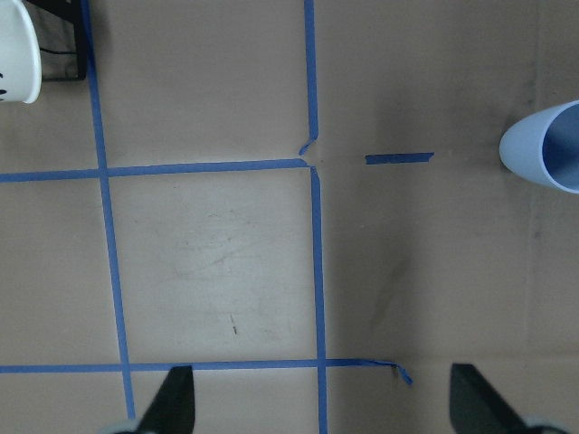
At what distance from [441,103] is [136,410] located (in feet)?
1.694

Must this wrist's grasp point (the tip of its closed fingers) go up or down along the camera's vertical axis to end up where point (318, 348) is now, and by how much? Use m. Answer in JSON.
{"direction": "down", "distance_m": 0.100}

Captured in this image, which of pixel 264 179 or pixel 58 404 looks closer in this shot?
pixel 264 179

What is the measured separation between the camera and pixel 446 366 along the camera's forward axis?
498mm

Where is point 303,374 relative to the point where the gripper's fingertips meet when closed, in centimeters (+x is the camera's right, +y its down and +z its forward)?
(0.0, 13.4, 34.8)

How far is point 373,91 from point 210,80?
0.177 m

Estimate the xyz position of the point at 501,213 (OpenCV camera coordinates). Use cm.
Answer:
(23.2, -0.3, 46.5)

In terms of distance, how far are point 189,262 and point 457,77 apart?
1.185 ft

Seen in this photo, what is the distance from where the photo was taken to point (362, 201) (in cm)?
47.0

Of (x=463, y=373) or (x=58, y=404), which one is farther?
(x=58, y=404)

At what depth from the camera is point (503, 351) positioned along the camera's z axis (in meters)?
0.492

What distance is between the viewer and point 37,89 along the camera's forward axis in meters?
0.373

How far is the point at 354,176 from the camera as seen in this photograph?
0.466m

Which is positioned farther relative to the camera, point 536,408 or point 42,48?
point 536,408

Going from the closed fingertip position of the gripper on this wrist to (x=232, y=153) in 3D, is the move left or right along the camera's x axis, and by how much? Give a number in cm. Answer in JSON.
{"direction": "left", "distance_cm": 7.9}

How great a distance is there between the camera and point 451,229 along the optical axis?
0.471 m

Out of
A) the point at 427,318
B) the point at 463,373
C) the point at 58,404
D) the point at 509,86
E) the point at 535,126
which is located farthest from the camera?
the point at 58,404

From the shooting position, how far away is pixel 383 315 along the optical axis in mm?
491

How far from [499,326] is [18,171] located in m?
0.586

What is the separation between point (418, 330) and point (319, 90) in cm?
29.8

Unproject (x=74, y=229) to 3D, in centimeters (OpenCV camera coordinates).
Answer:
(-25.6, 1.5, 49.0)

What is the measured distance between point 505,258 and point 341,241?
0.186 metres

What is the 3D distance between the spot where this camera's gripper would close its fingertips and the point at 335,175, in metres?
0.325

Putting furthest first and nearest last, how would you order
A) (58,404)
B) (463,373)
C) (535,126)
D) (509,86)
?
1. (58,404)
2. (509,86)
3. (535,126)
4. (463,373)

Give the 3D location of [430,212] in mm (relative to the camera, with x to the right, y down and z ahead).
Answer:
(153, -5, 468)

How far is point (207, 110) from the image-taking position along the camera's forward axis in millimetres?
460

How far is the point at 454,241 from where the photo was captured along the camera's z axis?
1.551 ft
